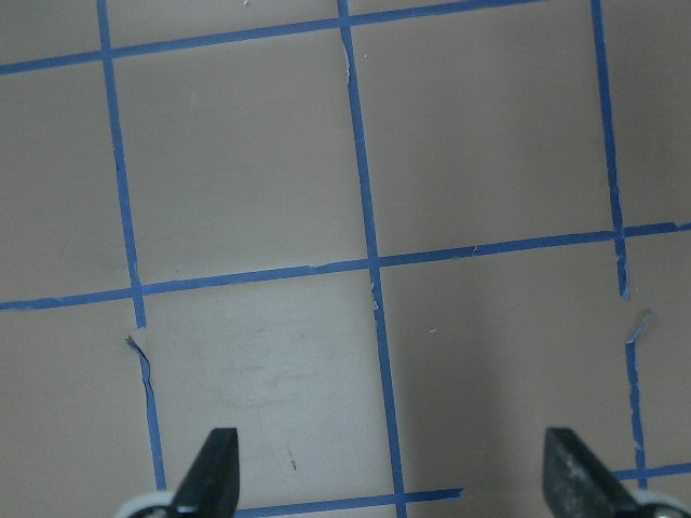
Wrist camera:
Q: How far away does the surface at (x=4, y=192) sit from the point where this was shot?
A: Approximately 19.9 in.
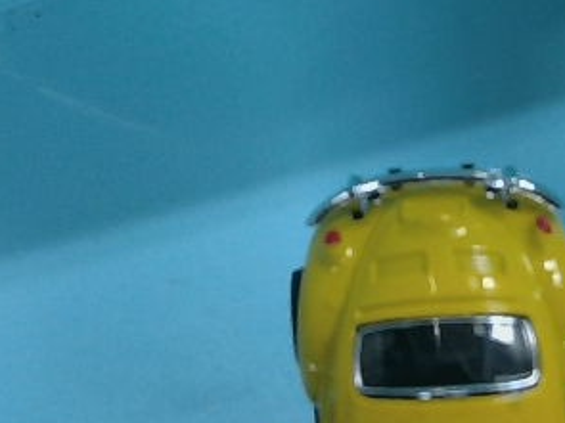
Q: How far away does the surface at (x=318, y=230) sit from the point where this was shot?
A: Approximately 5.5 in.
